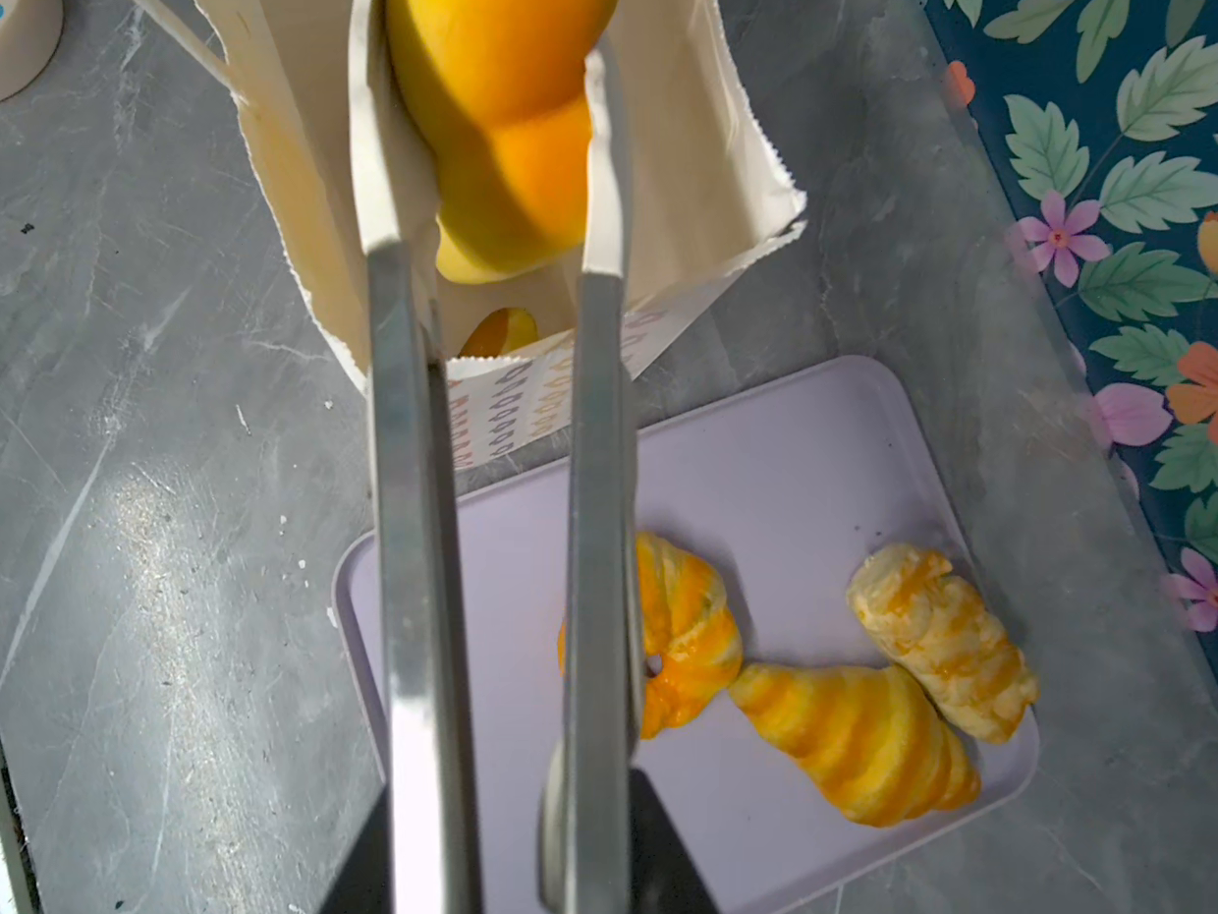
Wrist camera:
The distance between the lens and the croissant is 365 mm.
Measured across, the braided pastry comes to 56 mm.
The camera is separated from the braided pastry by 377 mm.
